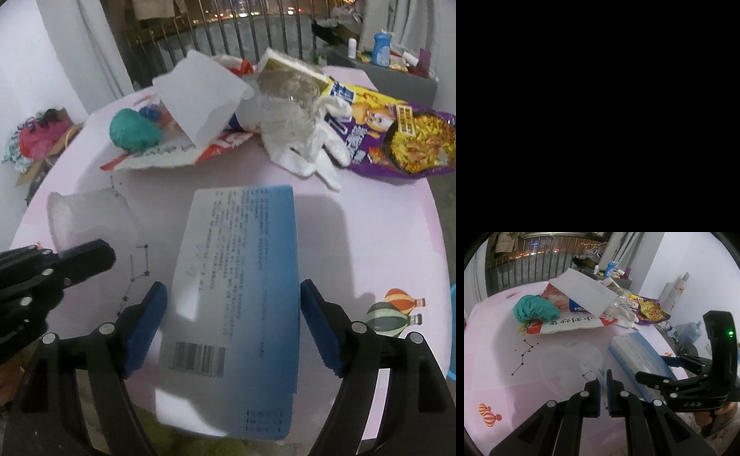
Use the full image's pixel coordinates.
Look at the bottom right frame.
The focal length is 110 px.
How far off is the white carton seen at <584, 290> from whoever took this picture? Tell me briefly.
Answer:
Somewhere near 18.6 centimeters.
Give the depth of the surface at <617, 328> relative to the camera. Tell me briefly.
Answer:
The surface at <617, 328> sits about 24.8 centimeters away.
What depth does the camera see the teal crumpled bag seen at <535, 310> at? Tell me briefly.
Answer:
About 15.4 centimeters.
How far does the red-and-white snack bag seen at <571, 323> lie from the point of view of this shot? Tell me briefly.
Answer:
Maybe 16.7 centimeters.
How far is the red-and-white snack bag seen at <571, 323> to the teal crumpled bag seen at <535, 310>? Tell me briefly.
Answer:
Somewhere around 7.2 centimeters.
